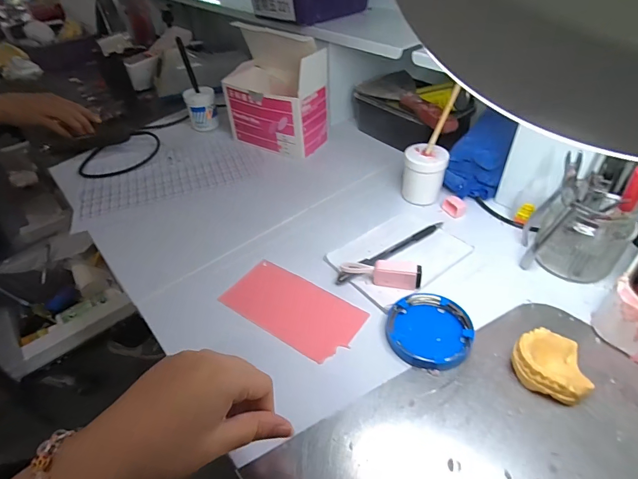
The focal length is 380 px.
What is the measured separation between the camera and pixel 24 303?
61.4 cm

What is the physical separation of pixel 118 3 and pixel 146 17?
0.362ft

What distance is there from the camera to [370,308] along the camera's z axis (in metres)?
0.391

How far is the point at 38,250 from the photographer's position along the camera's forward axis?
0.722 meters

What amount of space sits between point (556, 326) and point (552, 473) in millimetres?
140

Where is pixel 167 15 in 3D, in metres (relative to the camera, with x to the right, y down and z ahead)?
(-0.456, -0.676, 1.136)

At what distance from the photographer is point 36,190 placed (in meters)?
0.969

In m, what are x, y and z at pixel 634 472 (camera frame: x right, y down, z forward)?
(0.227, 0.168, 0.271)

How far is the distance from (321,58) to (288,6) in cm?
12.2

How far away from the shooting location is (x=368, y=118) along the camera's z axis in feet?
2.231

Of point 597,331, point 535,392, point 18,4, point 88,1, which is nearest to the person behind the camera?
point 535,392

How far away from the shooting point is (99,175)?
0.626m

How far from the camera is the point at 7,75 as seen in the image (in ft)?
2.912

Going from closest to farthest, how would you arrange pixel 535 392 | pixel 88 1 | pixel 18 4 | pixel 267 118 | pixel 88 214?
pixel 535 392
pixel 88 214
pixel 267 118
pixel 88 1
pixel 18 4

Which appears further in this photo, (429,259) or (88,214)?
(88,214)

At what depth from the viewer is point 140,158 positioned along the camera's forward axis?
653mm

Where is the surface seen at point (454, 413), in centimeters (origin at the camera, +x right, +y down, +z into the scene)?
(11.1, 14.1, 30.8)

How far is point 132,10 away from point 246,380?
133.4 centimetres

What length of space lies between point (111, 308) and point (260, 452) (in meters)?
0.424

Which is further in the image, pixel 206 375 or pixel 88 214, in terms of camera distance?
pixel 88 214

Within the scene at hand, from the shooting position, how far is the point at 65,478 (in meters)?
0.186

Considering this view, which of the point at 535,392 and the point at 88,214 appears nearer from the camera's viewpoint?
the point at 535,392

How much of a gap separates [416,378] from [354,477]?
0.317 feet
